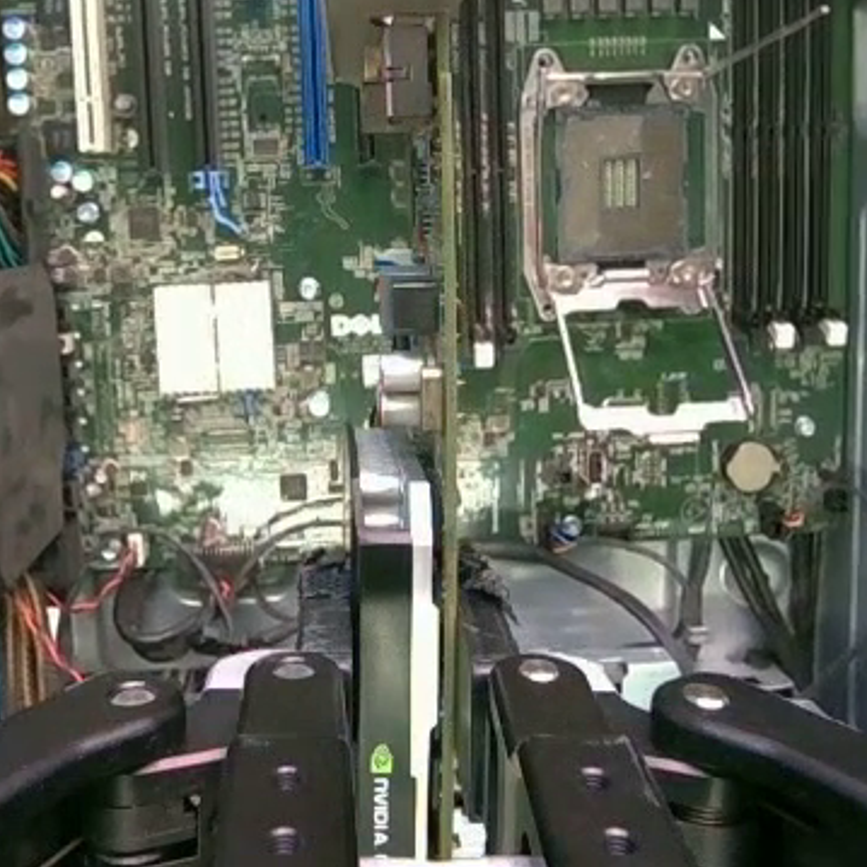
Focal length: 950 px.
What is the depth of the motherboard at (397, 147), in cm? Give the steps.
Physical span ~ 31.1 cm
Opposite edges: (22, 159), (846, 134)
Apparent span = sqrt((846 - 22)**2 + (159 - 134)**2) = 824 px
Distance = focal length * physical span / apparent span = 950 * 31.1 / 824 = 35.9 cm
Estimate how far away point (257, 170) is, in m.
0.36
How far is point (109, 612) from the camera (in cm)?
37.2
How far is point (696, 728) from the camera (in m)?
0.09
